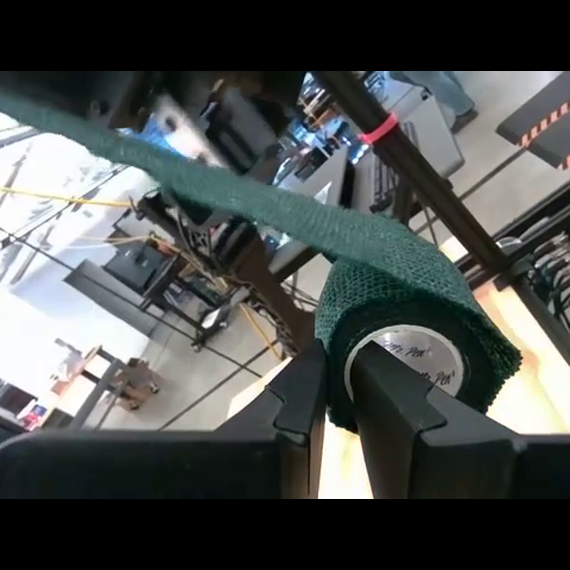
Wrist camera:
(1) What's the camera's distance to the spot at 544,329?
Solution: 19.3 in
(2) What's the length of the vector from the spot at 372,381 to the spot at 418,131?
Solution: 49.2 in
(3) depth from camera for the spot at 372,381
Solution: 3.2 in
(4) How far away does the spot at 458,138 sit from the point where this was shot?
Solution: 121.8 in
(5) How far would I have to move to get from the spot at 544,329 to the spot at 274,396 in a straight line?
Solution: 21.6 in
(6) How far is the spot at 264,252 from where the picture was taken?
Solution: 24.1 in
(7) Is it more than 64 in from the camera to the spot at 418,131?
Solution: no
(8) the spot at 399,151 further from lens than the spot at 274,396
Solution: yes
